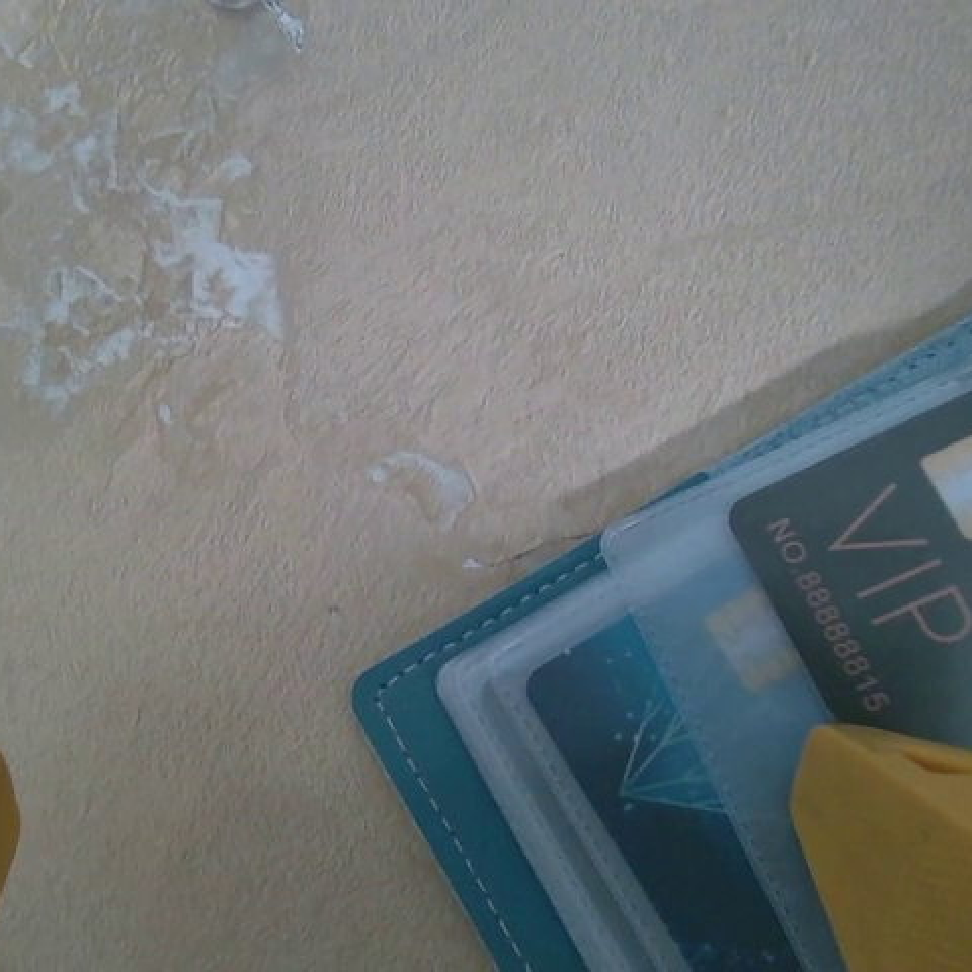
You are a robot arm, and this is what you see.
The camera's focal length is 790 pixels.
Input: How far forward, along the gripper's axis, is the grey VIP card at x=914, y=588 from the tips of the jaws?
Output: Estimated 0.009 metres.
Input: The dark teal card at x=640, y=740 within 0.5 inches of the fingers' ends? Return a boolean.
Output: false
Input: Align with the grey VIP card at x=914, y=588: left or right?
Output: Right, that's it.
